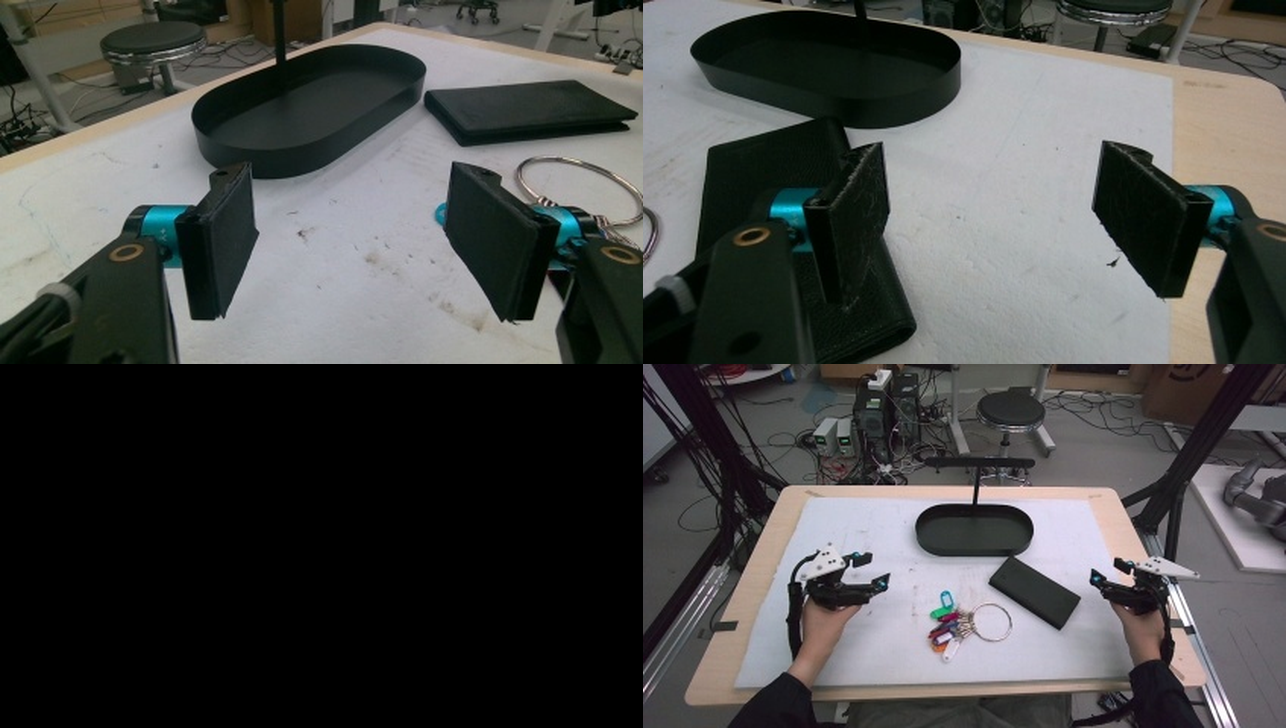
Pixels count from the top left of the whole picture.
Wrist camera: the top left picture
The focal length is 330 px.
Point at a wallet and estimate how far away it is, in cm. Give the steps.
Pixel: (532, 111)
Endpoints: (438, 118), (620, 104)
Span in the image = sqrt((620 - 438)^2 + (118 - 104)^2) = 183 px
Actual span: about 19.0 cm
Depth = focal length * actual span / span in the image = 330 * 19.0 / 183 = 34.3 cm
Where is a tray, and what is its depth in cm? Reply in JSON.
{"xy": [303, 114], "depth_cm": 36.5}
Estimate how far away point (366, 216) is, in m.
0.243
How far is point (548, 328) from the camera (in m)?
0.176
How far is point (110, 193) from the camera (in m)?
0.265
